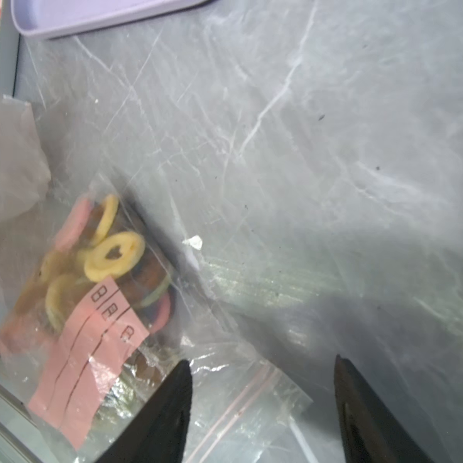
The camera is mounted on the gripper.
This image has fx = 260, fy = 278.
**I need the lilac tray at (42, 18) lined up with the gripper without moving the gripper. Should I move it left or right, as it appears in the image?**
right

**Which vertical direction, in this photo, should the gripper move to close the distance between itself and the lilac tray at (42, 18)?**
up

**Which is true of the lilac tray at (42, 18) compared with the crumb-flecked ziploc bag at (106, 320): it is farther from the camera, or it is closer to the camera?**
farther

